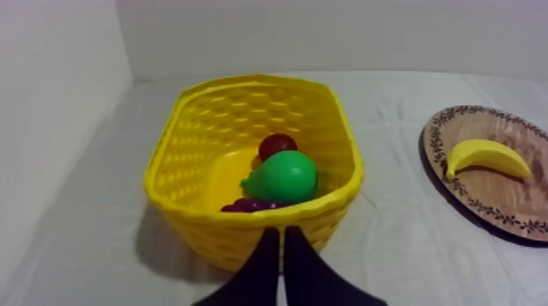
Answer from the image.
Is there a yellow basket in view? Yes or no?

Yes.

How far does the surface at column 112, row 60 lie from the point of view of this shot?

577 millimetres.

